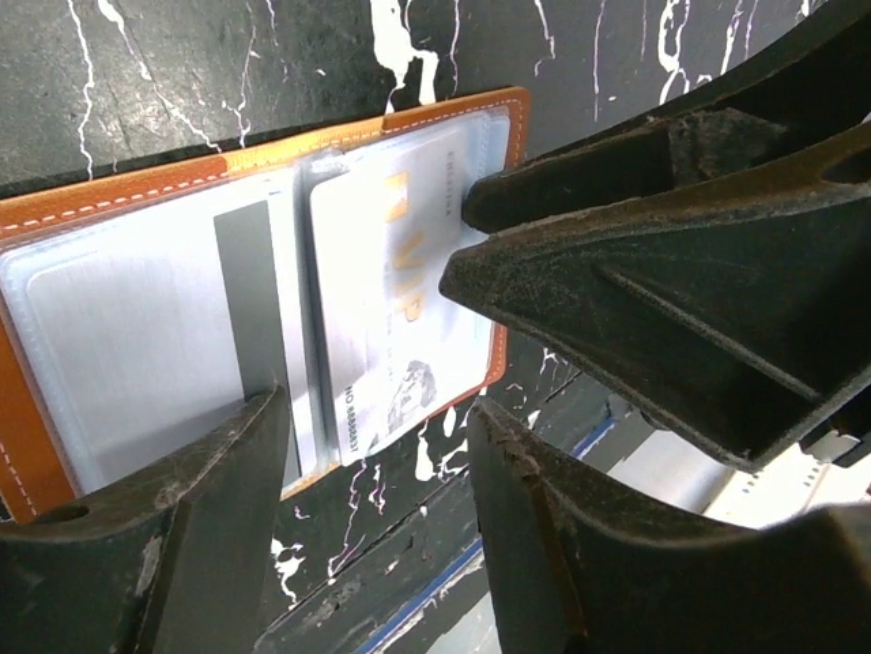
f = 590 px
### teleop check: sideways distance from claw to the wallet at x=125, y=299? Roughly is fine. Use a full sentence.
The left/right displacement of the wallet at x=125, y=299 relative to the tool tip is 5 cm left.

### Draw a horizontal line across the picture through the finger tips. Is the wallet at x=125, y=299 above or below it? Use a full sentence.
In the picture, the wallet at x=125, y=299 is above the finger tips.

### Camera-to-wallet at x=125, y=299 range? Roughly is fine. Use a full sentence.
The distance between the lens and the wallet at x=125, y=299 is 11 cm.

